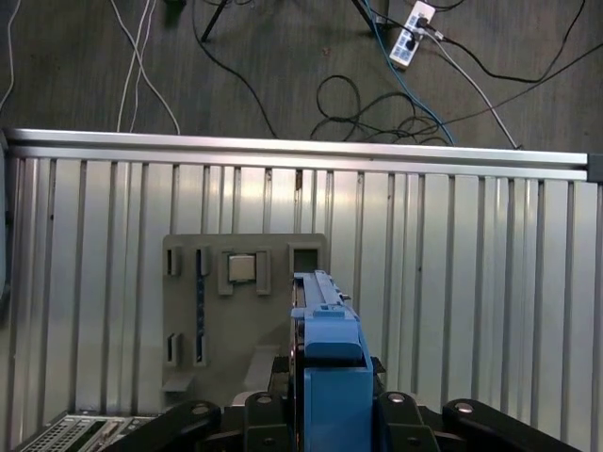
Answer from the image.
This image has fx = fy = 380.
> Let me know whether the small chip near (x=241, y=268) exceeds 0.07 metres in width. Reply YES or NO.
NO
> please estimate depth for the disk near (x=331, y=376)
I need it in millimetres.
113 millimetres
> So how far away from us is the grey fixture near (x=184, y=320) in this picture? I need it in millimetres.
470 millimetres
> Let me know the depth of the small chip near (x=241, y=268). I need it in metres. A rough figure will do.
0.46 metres
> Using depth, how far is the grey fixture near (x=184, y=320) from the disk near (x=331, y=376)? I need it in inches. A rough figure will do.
16 inches
